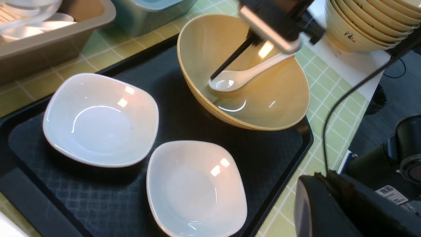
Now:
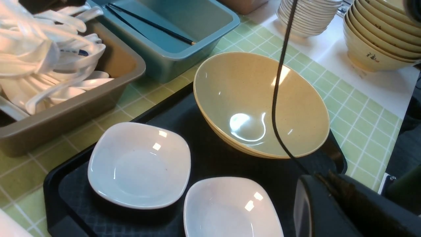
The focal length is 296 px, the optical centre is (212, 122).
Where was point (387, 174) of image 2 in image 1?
[349, 151]
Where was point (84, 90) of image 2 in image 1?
[42, 31]
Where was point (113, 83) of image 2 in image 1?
[76, 27]
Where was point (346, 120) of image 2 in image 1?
[317, 96]
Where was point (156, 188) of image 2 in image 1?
[119, 147]
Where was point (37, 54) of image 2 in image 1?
out of view
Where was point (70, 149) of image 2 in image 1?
[24, 97]
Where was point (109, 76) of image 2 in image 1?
[73, 20]
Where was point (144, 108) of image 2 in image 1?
[111, 61]
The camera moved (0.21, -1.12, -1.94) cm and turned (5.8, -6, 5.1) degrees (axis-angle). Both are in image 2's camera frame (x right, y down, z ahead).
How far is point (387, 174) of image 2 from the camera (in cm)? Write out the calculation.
In image 1: (349, 151)
Lens distortion: small
Without the rotation = (349, 151) rotated by (-5.8, 6, -5.1) degrees = (395, 170)
Disparity in x = 395 - 387 = 8 px, too small to triangulate
Depth ≈ 55.9 cm
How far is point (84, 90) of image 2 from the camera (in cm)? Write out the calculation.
In image 1: (42, 31)
Lens distortion: small
Without the rotation = (42, 31) rotated by (-5.8, 6, -5.1) degrees = (79, 80)
Disparity in y = 80 - 90 = -10 px
Pixels from centre = 80 - 122 = -42 px
Depth = (focal length * move down - pixels from centre * move ahead) / disparity = (296 * (-1.12) - (-42) * (-1.94)) / (-10) = (-331.52 - 81.48) / (-10) = -413 / (-10) = 41.3 cm
